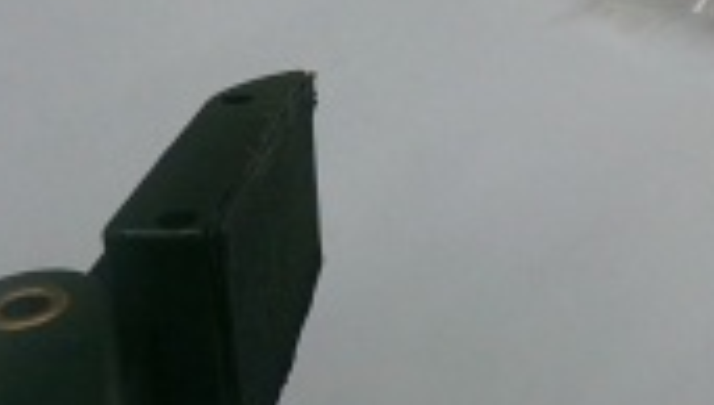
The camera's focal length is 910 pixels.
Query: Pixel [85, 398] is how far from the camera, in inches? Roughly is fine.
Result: 3 inches
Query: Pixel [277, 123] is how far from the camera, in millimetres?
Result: 98 millimetres
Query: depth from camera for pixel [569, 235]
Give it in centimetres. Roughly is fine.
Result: 21 centimetres
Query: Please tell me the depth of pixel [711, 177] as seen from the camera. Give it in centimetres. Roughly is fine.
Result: 22 centimetres
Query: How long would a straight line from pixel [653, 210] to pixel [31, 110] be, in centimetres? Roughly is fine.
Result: 15 centimetres
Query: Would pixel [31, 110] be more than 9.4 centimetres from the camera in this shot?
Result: Yes
